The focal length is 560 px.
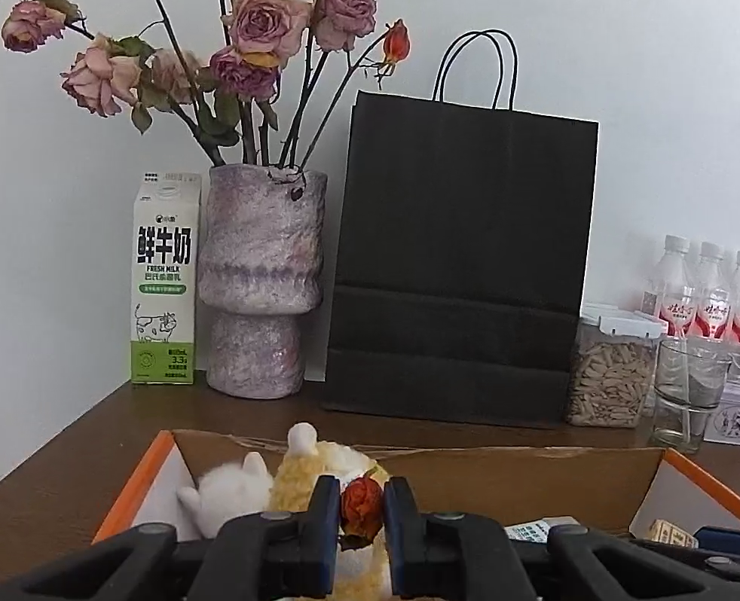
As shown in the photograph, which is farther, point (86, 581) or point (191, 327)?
point (191, 327)

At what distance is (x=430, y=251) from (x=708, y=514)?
1.189 feet

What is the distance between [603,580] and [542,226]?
0.513 meters

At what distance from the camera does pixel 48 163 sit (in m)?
0.660

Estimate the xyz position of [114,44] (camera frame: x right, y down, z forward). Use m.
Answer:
(-0.226, -0.234, 0.432)

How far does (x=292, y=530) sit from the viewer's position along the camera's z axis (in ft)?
0.315

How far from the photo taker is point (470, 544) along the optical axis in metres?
0.088

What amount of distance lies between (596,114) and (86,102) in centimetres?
57.3

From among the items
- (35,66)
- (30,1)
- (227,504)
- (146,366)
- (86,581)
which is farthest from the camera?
(35,66)

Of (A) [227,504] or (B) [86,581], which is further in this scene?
(A) [227,504]

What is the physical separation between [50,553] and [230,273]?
33.7cm

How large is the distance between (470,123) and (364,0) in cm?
16.7

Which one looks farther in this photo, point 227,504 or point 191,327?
point 191,327

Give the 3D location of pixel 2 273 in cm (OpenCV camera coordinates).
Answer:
(-52.2, -5.0, 68.1)

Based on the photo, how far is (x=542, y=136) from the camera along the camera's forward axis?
0.543m

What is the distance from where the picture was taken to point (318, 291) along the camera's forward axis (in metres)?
0.600

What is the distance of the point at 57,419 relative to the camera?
27.99 inches

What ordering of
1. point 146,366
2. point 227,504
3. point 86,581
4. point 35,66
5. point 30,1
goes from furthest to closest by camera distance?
point 35,66, point 146,366, point 30,1, point 227,504, point 86,581

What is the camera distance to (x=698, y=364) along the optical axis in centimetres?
52.9

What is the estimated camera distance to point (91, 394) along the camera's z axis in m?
0.704

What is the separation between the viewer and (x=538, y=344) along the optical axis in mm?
564

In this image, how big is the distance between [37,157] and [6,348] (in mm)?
279

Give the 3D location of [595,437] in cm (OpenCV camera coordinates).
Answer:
(24.3, 14.4, 55.9)
